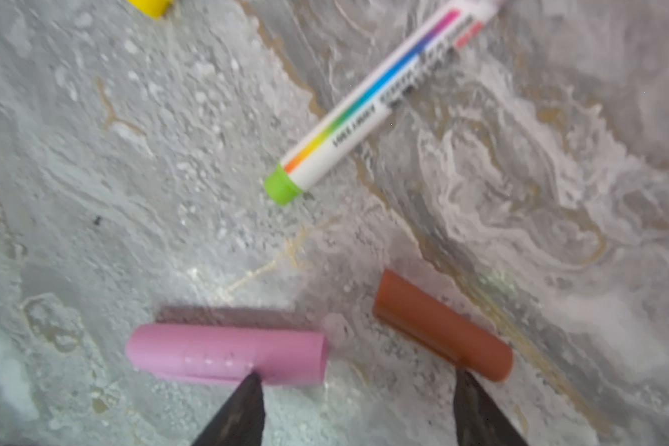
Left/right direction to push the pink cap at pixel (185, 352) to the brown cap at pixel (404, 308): right.
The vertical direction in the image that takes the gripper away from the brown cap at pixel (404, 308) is down.
